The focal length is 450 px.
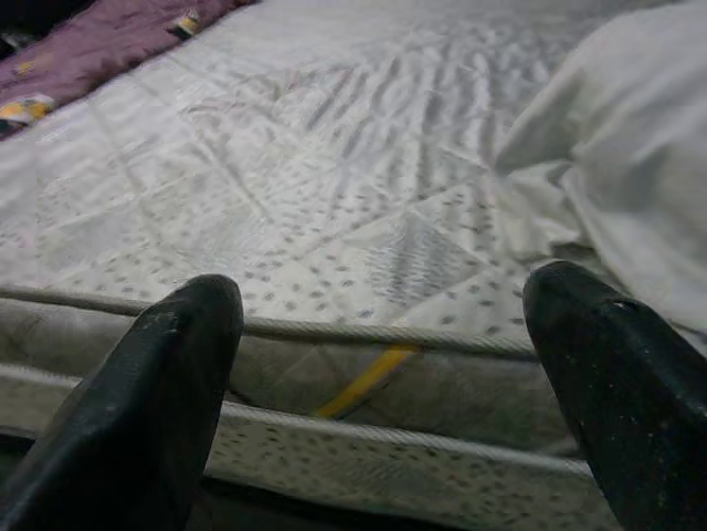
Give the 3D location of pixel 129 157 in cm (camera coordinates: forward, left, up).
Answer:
(53.9, 27.2, 13.0)

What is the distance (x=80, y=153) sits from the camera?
572 mm

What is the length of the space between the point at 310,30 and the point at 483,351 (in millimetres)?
877

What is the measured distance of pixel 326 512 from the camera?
0.407 meters

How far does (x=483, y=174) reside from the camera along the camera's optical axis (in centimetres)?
40.6

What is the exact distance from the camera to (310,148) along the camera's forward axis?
19.28 inches

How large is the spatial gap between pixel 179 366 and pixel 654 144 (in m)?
0.280

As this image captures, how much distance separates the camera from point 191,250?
0.371 metres

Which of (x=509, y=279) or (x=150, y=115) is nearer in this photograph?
(x=509, y=279)

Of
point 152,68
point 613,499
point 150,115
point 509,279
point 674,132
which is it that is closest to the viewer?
point 613,499

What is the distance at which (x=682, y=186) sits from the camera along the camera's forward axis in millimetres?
247

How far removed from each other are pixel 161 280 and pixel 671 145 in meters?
0.346

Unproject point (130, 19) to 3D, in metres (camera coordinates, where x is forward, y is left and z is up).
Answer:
(1.136, 0.571, 0.625)

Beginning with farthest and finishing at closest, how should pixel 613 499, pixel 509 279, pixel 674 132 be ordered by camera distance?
pixel 509 279 → pixel 674 132 → pixel 613 499

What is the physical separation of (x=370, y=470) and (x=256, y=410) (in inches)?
3.79

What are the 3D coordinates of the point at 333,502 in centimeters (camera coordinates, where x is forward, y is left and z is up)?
(39.3, 2.0, -20.8)

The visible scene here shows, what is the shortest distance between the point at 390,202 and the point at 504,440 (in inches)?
8.12

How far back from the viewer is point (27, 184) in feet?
1.698

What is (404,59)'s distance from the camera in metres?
0.698

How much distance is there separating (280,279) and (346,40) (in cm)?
66.1

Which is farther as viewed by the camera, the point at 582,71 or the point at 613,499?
the point at 582,71

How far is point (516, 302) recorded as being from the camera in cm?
28.2

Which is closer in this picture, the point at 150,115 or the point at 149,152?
the point at 149,152
